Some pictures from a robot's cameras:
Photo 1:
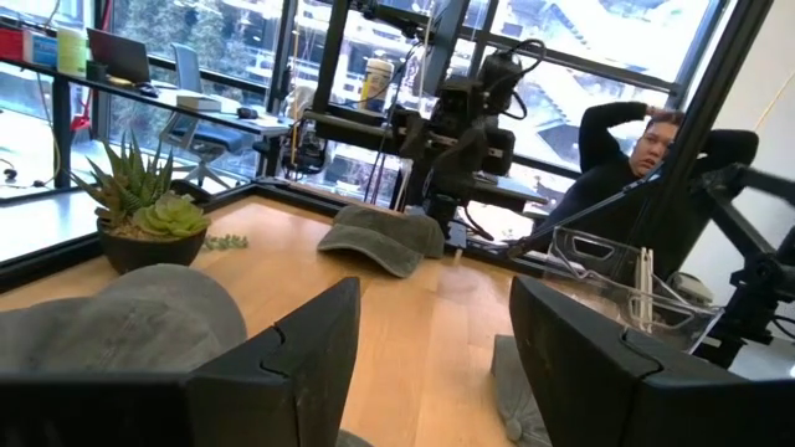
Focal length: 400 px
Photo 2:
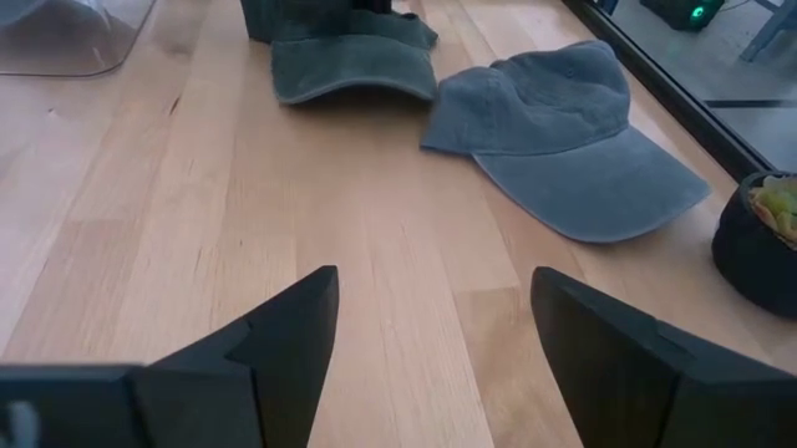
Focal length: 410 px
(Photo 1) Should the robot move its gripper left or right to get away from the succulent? right
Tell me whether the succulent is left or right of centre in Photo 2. right
